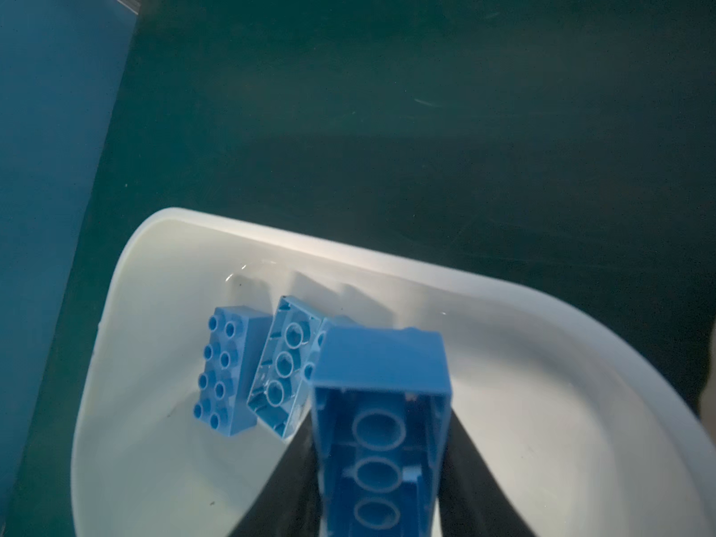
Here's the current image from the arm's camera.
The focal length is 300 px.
Q1. I'm trying to tell which is farther from the camera, the spot at (692,189) or the spot at (36,316).
A1. spot at (36,316)

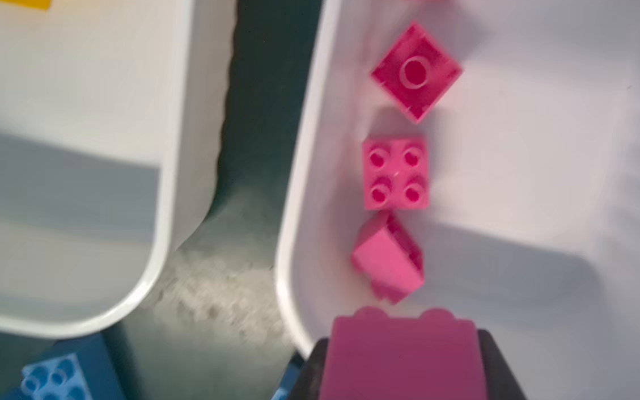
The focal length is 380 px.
Q2. I'm trying to tell which is farther from the camera, the spot at (353,229) or the spot at (173,260).
A2. spot at (173,260)

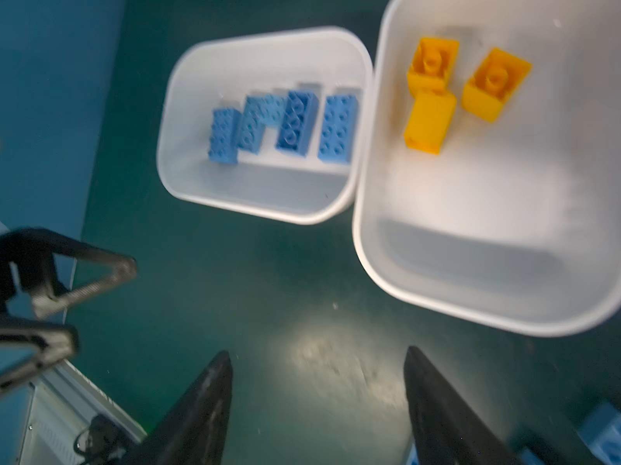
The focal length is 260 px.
Q3. I'm trying to tell which is farther from the camera, the spot at (504,200) or the spot at (47,136).
A3. spot at (47,136)

